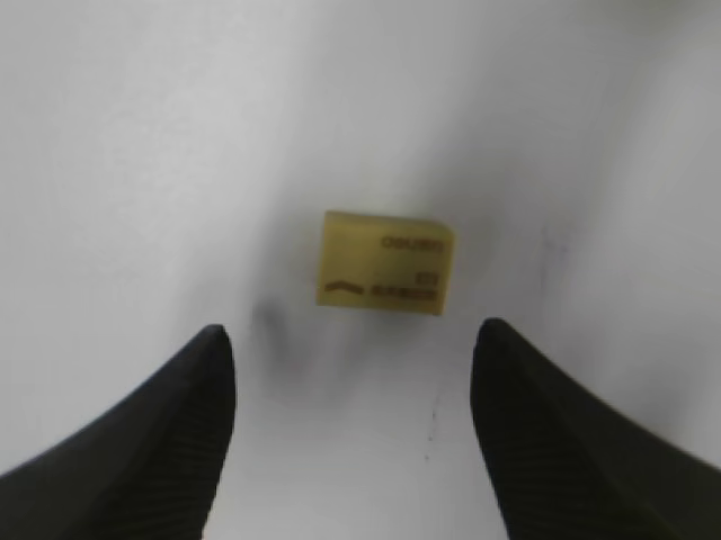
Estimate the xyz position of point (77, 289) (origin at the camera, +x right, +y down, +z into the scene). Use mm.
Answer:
(-71, 10, 138)

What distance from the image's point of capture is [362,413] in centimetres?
15.2

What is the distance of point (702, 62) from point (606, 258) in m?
0.051

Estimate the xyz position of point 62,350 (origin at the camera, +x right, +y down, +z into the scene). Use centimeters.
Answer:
(-7.6, 2.6, 14.2)

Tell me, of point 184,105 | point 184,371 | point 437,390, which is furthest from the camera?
point 437,390

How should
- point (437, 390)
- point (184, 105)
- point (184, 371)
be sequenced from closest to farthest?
1. point (184, 371)
2. point (184, 105)
3. point (437, 390)

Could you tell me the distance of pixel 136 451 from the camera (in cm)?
7.4

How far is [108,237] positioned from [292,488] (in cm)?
8.5

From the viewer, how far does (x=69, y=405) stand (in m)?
0.147

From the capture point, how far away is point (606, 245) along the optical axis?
14.2 centimetres

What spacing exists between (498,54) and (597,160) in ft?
0.117

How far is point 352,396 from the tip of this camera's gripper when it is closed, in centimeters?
3.3

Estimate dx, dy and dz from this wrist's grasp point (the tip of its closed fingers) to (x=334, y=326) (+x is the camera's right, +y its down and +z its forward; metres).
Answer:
(-0.006, -0.005, 0.023)

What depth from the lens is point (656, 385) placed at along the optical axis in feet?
0.506

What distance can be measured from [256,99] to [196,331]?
6.0 cm

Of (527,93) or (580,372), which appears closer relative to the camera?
(527,93)

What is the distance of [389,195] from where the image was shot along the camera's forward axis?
13.5 centimetres

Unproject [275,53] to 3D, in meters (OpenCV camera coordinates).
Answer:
(-0.020, -0.044, 0.125)

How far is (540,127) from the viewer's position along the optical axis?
133 millimetres

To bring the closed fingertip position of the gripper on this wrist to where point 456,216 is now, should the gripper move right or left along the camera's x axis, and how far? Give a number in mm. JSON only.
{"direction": "right", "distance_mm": 25}

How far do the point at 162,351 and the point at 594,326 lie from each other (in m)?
0.114

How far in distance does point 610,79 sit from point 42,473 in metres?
0.134

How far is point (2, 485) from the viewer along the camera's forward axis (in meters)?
0.066

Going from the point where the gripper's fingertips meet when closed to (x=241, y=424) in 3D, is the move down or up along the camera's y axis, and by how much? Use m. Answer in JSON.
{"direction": "down", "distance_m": 0.022}

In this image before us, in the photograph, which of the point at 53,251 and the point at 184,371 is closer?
the point at 184,371

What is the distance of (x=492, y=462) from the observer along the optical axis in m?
0.110

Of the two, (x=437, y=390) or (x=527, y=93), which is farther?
(x=437, y=390)
